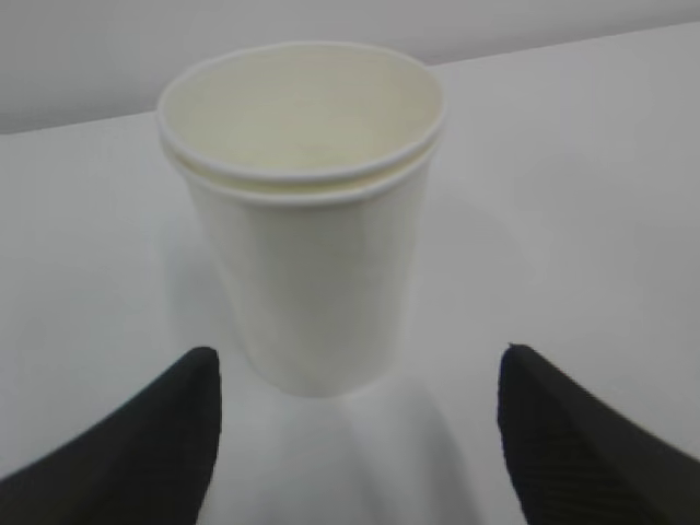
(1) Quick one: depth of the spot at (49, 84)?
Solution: 319 millimetres
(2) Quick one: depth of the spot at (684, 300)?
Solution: 191 millimetres
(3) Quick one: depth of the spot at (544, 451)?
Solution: 93 millimetres
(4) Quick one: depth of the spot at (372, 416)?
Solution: 156 millimetres
